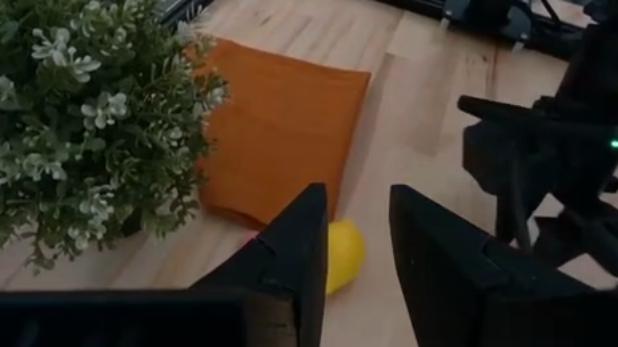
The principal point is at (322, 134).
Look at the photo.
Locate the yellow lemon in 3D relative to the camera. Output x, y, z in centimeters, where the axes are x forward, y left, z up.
(33.3, -2.0, -8.3)
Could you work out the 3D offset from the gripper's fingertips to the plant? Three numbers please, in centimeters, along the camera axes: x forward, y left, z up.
(9.9, 13.7, 4.0)
